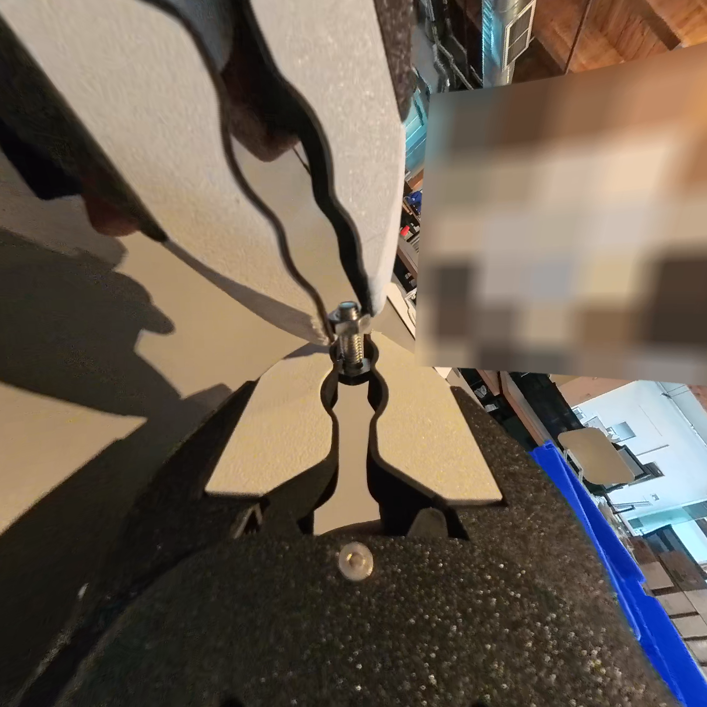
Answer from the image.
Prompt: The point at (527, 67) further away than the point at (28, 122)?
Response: yes

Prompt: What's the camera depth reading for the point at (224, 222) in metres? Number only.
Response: 0.071

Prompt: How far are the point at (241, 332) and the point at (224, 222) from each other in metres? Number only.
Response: 0.141

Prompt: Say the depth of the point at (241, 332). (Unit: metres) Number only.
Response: 0.204

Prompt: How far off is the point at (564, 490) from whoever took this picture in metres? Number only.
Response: 0.305

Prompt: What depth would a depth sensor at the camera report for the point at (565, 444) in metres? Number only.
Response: 1.750

